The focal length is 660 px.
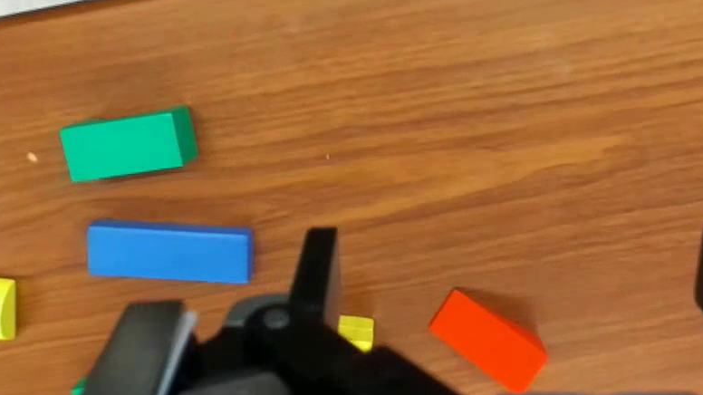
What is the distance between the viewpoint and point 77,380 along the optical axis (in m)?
0.43

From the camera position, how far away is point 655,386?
1.309 ft

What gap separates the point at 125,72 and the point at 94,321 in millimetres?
152

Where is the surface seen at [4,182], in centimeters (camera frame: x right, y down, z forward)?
(-19.8, -0.9, 40.2)

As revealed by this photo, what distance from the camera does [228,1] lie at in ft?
1.20

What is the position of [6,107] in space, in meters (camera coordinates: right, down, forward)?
(-0.192, -0.051, 0.391)

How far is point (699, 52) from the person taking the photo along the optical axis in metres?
0.35

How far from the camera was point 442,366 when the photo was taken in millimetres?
407

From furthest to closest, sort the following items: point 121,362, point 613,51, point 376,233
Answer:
point 376,233, point 613,51, point 121,362

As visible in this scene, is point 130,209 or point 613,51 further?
point 130,209

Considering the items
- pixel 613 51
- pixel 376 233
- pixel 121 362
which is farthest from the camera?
pixel 376 233

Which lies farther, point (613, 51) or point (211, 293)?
point (211, 293)

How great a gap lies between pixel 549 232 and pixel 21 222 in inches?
12.13

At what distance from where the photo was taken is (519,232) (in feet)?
1.26

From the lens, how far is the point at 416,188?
38.2 cm

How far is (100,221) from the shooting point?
1.304ft

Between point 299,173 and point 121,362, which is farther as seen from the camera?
point 299,173

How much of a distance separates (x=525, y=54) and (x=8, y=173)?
0.990 ft

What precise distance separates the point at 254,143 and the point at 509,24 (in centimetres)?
15.8

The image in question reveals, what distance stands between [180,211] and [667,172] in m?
0.28

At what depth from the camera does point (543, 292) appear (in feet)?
1.28

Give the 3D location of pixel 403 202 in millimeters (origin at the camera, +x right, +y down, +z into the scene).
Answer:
(31, 3, 385)

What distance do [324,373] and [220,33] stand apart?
307mm
